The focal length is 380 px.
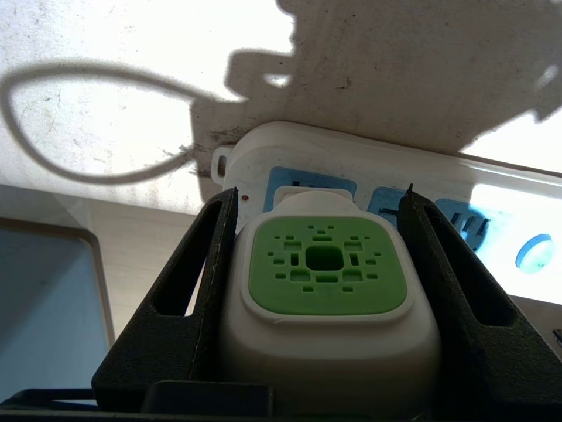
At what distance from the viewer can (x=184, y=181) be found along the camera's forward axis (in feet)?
0.651

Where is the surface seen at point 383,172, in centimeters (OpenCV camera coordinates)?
(4.3, -1.6, 15.9)

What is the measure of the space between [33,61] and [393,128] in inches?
6.32

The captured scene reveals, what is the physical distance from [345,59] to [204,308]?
0.120 meters

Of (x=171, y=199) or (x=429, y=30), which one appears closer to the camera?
(x=429, y=30)

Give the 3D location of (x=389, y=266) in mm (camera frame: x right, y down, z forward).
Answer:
(24, 12, 85)

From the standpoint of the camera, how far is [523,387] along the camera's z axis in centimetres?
6.1

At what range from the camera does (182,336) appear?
0.234ft

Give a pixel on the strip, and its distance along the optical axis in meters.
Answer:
(497, 193), 0.159 meters

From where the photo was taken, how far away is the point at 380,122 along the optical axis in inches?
6.70

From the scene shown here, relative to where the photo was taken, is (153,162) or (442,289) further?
(153,162)

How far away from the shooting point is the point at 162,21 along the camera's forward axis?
15.4 centimetres

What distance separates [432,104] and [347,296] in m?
0.118

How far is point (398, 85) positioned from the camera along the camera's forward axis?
0.160m

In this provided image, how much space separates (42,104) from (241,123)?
9.5cm

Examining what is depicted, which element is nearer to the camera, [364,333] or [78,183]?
[364,333]

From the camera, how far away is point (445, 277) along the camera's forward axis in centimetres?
8.2

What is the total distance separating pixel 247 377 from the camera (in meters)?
0.072
